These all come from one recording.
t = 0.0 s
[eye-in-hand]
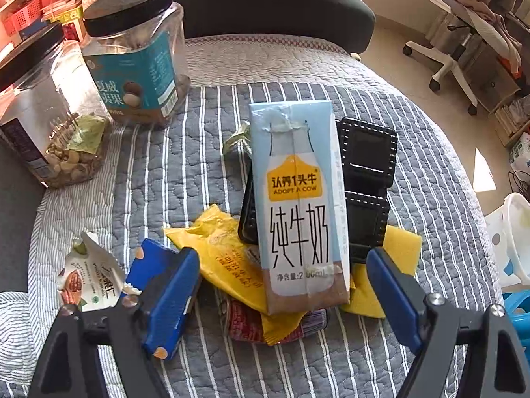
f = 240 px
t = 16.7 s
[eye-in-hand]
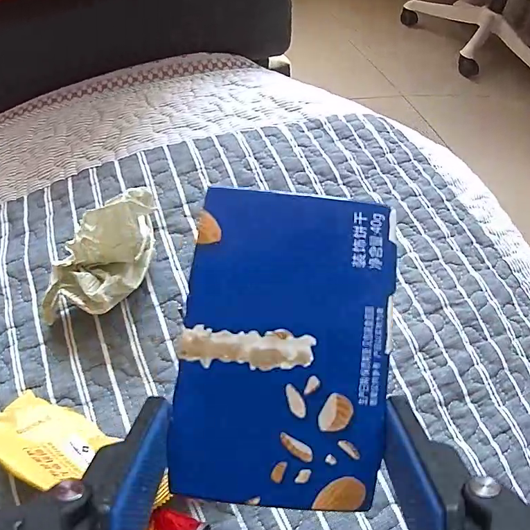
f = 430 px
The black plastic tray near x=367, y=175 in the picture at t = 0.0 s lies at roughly 163 mm from the camera.
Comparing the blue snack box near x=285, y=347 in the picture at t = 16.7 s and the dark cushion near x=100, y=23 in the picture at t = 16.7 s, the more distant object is the dark cushion.
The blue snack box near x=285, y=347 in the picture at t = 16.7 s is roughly 57 mm across.
